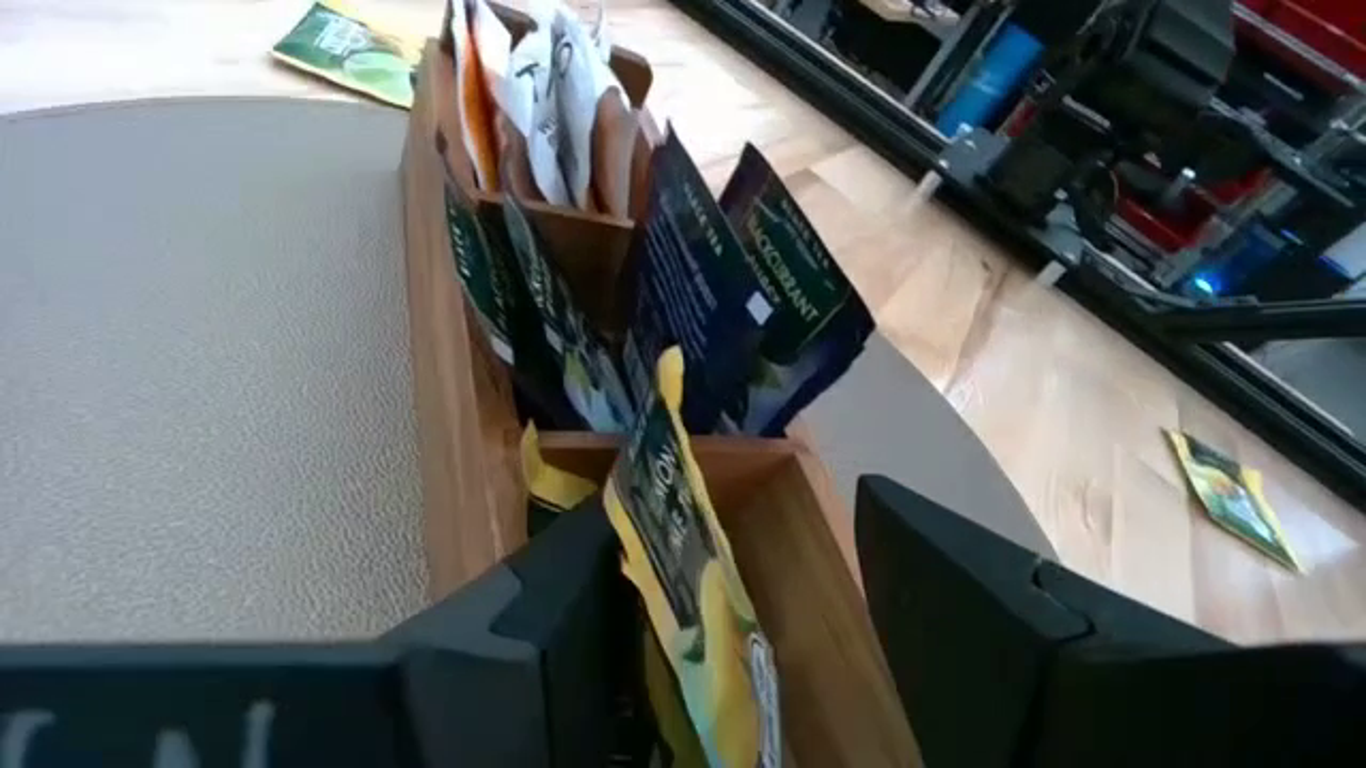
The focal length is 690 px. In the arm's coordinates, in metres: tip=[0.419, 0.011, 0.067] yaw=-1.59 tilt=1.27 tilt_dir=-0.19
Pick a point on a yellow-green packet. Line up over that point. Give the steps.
Yellow-green packet: pixel (688, 542)
Going straight down, the gripper lands at: (582, 698)
Gap right in the picture ~ -0.016 m (measured parallel to the ground, though from here the point appears right of the landing spot)
Gap up in the picture ~ -0.016 m (measured parallel to the ground, though from here the point appears above the landing spot)
Picture right, in the arm's axes = (cos(yaw), sin(yaw)) = (cos(-1.59), sin(-1.59)) = (-0.019, -1.000)
Picture up, in the arm's axes = (-sin(yaw), cos(yaw)) = (1.000, -0.019)
Move = gap right * picture right + gap up * picture up = -0.016 * (-0.019, -1.000) + (-0.016) * (1.000, -0.019) = (-0.016, 0.016) m
Target = tip + move = (0.419, 0.011) + (-0.016, 0.016) = (0.403, 0.027) m
Length of the move = sqrt((-0.016)**2 + 0.016**2) = 0.023 m
Already lined up (within 0.02 m)? 0.023 >= 0.02, so no
